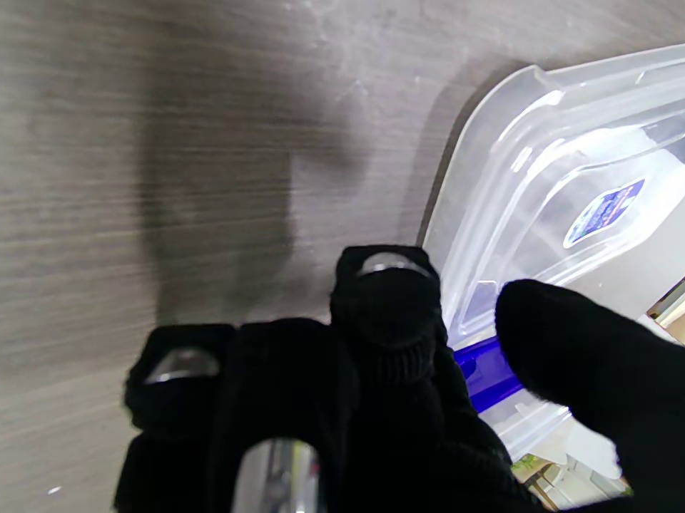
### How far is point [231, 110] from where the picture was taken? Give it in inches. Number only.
3.1

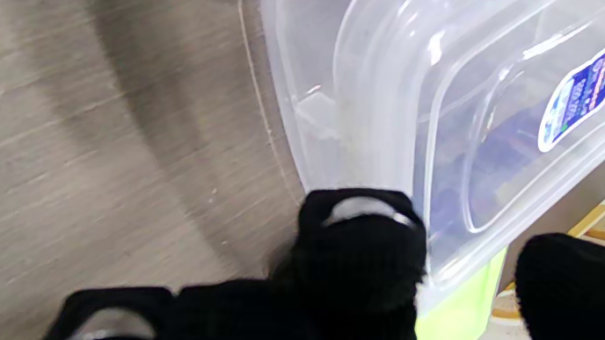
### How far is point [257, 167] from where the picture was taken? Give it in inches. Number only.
7.9

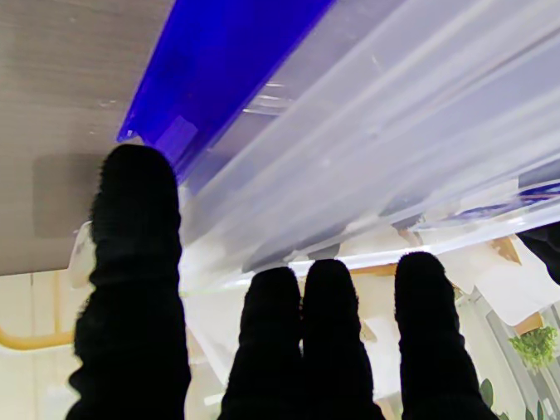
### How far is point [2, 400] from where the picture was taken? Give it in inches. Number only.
16.0

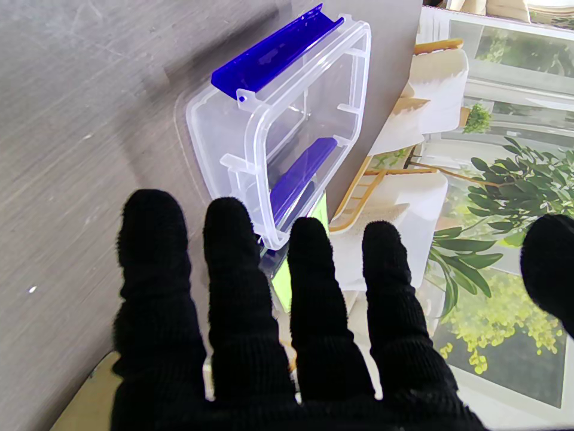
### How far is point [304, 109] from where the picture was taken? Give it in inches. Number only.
15.5

